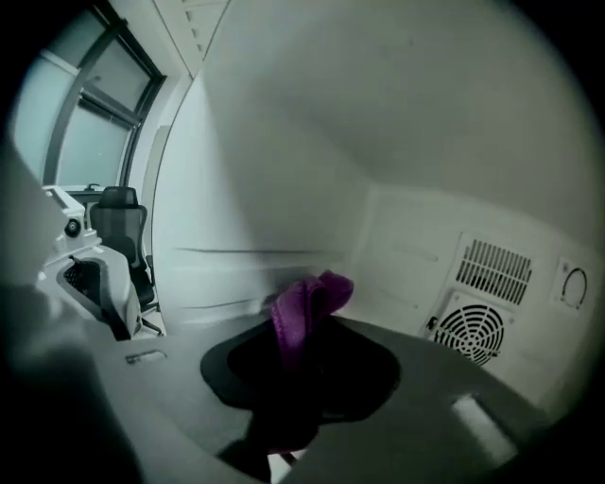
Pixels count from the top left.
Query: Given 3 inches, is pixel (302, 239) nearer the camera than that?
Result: No
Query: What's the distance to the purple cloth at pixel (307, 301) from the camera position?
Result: Approximately 3.4 inches
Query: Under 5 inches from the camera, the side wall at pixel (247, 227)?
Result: Yes
